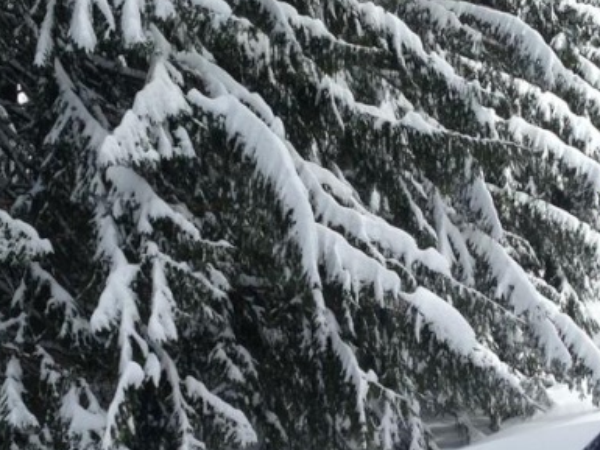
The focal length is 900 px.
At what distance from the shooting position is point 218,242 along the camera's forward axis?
632 cm

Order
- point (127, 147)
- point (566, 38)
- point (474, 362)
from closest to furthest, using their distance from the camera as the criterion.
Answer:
point (127, 147) → point (474, 362) → point (566, 38)

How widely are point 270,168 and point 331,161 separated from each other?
1.77m

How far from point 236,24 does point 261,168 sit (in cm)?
96

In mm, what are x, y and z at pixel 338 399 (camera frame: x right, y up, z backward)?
(300, -1342, -6835)

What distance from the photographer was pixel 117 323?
5.43 metres

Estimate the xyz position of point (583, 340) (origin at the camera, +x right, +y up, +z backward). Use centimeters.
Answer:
(229, -93, -717)

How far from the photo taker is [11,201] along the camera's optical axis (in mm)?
6446

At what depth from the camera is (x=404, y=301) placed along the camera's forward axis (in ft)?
20.0

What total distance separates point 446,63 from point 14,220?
394 centimetres

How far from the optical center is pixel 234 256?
6613 millimetres

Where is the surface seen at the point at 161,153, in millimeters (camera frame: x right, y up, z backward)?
(-815, 418, -5352)

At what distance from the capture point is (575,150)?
333 inches

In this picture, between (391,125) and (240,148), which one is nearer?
(240,148)

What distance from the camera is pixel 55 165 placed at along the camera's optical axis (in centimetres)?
630

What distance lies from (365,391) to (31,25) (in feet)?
11.2

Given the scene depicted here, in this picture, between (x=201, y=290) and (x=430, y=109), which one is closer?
(x=201, y=290)

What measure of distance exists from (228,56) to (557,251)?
4.71 metres

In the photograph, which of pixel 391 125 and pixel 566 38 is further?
pixel 566 38

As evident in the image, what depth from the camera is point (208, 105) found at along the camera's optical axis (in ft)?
18.7

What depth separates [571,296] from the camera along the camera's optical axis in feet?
32.8

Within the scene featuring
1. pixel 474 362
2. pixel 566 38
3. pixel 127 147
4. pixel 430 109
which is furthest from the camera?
pixel 566 38

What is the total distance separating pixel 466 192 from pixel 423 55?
161cm
